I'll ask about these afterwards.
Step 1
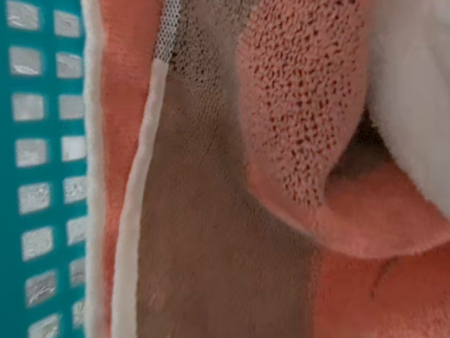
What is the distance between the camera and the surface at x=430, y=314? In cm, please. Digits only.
12.4
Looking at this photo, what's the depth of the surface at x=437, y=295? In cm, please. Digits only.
12.5
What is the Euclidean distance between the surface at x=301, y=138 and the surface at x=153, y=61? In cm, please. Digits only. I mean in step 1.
5.1
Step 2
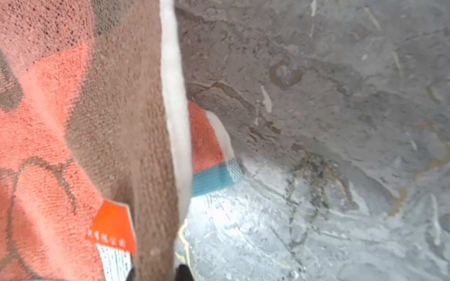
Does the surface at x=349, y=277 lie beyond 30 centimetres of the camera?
no
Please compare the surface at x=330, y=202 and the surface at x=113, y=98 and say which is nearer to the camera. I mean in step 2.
surface at x=113, y=98
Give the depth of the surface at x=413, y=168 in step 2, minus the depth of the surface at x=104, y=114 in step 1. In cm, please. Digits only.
2.6
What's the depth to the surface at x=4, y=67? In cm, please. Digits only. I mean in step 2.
13.0
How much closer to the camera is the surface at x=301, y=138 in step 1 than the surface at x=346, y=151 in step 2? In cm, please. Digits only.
3.5
